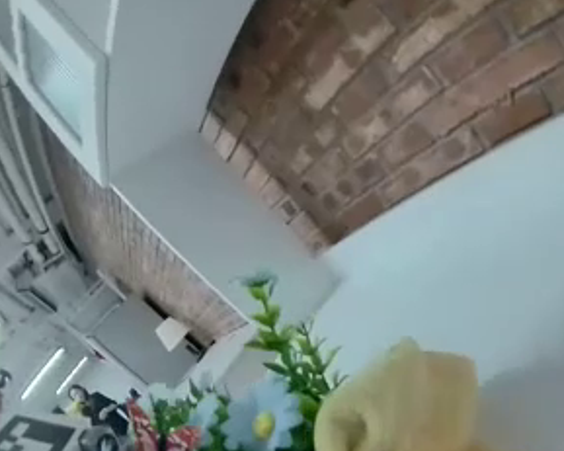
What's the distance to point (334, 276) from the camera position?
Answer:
Approximately 73.0 centimeters.
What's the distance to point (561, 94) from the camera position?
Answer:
Approximately 31.2 centimeters.
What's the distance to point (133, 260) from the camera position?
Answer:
Approximately 207.0 centimeters.
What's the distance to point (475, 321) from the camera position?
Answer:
Approximately 23.9 centimeters.
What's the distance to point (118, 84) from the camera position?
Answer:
Approximately 43.2 centimeters.
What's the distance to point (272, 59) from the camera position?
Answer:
Approximately 60.5 centimeters.
